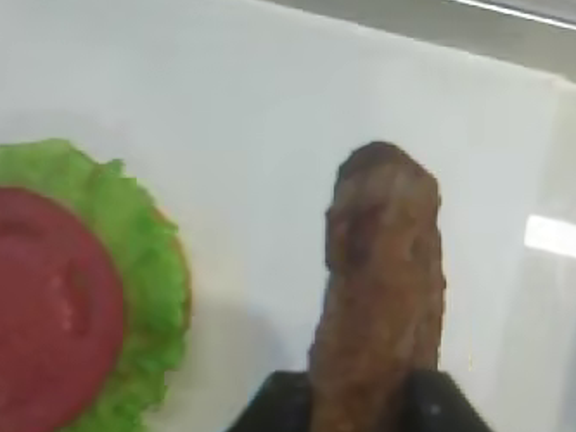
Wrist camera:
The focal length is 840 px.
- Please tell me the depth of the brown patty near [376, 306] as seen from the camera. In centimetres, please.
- 11.6 cm
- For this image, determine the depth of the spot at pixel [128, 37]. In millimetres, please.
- 312 mm
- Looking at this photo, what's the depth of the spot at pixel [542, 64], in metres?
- 0.291 m
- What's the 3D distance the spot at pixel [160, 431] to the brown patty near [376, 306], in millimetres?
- 187 mm
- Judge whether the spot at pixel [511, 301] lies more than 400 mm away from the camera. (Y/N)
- N
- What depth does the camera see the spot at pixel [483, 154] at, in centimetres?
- 29.0 cm
